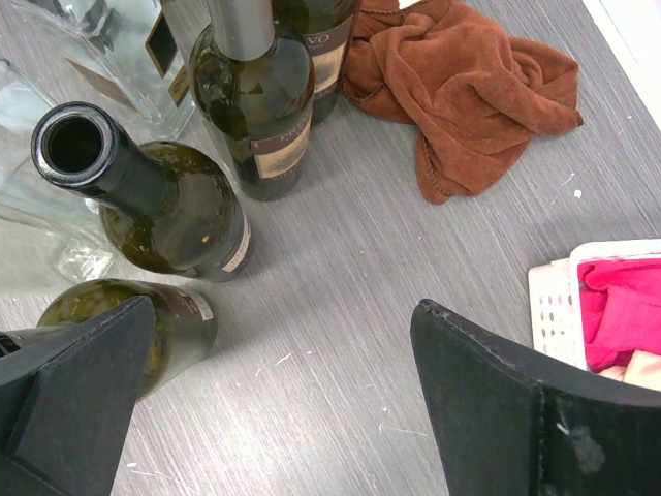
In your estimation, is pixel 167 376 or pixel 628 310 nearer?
pixel 167 376

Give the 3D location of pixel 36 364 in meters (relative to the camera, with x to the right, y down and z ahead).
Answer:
(-0.058, 0.023, 0.083)

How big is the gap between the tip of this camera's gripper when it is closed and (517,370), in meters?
0.080

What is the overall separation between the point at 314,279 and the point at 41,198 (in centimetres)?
24.1

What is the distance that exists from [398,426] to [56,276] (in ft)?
1.153

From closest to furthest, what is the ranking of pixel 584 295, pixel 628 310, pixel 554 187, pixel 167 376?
pixel 167 376 → pixel 628 310 → pixel 584 295 → pixel 554 187

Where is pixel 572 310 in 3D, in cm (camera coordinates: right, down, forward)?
(18.9, 4.9, 36.9)

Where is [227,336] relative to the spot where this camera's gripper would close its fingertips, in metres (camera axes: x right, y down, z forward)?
(-0.080, 0.064, 0.267)

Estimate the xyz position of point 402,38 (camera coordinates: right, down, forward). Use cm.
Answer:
(6.3, -18.6, 40.7)

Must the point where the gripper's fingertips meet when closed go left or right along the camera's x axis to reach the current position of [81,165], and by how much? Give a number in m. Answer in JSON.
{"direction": "left", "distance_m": 0.068}

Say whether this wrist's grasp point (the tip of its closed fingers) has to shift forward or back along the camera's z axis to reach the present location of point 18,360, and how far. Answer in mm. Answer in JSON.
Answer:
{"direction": "back", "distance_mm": 63}

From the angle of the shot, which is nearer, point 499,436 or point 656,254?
point 499,436

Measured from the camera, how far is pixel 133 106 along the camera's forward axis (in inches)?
13.36

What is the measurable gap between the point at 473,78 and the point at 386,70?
74 mm

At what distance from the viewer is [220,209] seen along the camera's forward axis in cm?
23.7

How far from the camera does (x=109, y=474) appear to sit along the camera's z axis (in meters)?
0.111

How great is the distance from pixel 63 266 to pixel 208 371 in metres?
0.172

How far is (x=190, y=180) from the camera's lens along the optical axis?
21.9cm

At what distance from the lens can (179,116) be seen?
0.407m

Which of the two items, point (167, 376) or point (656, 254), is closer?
point (167, 376)

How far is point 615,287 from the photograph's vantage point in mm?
390

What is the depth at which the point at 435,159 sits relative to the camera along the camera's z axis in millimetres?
423

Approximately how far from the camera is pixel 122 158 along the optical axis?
14.3 cm

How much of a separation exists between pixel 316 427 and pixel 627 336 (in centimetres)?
27.1

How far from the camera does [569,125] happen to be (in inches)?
16.99

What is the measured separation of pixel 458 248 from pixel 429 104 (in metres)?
0.137

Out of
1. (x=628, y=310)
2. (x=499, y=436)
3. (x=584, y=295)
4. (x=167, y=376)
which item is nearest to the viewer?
(x=499, y=436)
